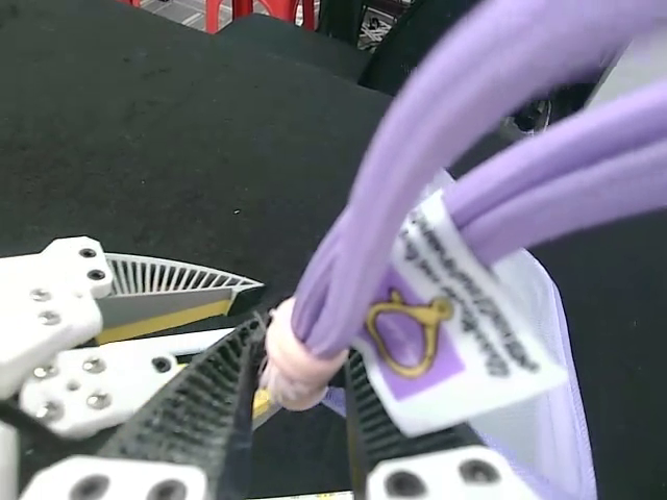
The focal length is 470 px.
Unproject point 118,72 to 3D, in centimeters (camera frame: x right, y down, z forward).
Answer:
(-18.9, -15.5, 42.7)

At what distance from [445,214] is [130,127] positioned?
0.373 metres

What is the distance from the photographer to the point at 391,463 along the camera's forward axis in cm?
7.6

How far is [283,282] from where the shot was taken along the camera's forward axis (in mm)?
310

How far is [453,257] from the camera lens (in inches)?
2.94

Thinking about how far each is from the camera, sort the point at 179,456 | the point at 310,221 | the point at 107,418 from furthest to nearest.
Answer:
the point at 310,221 → the point at 107,418 → the point at 179,456

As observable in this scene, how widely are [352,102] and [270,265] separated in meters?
0.187

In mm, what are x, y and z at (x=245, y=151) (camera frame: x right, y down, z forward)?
(-66, -74, 378)

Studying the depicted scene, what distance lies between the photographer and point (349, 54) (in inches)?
43.85

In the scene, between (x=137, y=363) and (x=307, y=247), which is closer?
(x=137, y=363)

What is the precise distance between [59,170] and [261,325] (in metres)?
0.307

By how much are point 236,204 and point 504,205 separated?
29.3 centimetres

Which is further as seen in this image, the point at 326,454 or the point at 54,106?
the point at 54,106

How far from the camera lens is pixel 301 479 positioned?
0.243 metres

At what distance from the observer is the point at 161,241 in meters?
0.323

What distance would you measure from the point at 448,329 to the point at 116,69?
44.6 cm

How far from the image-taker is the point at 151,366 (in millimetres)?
135

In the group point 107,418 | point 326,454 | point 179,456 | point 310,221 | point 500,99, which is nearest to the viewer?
point 500,99

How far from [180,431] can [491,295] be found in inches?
2.33

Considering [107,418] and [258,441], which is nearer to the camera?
[107,418]

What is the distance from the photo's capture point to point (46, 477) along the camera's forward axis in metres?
0.069

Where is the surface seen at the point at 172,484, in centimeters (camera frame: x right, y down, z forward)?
(-2.4, 3.7, 7.2)

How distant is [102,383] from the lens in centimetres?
12.7
